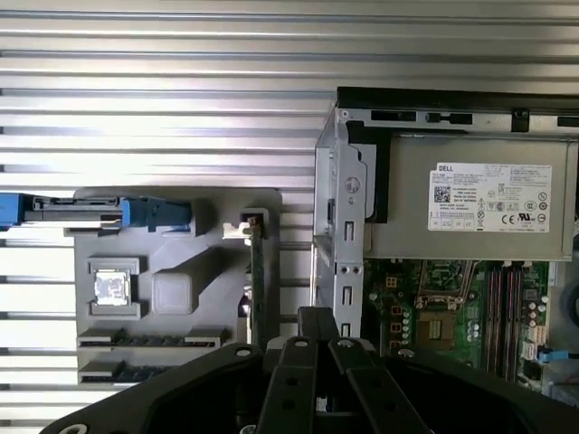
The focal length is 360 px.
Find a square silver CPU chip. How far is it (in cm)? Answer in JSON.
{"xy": [111, 282], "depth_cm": 36.2}
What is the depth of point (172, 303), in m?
0.237
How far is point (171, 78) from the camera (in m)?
0.371
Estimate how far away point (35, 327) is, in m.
0.384
